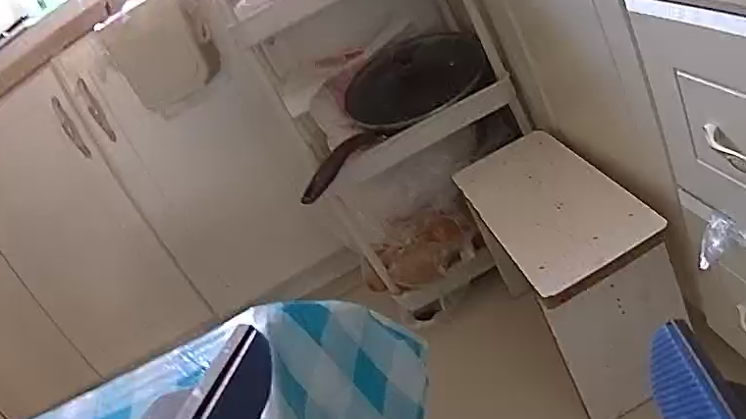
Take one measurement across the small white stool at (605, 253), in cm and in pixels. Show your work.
True span: about 17.2 cm
Opposite edges: (536, 295), (664, 218)
Span in the image = sqrt((664 - 536)^2 + (295 - 218)^2) = 149 px
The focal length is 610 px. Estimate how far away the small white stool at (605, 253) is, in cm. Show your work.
Distance = focal length * true span / span in the image = 610 * 17.2 / 149 = 70.4 cm
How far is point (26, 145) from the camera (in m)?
0.994
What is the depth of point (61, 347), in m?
1.159
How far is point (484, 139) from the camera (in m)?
1.079
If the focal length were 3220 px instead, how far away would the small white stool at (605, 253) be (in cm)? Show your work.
Distance = focal length * true span / span in the image = 3220 * 17.2 / 149 = 371.7 cm
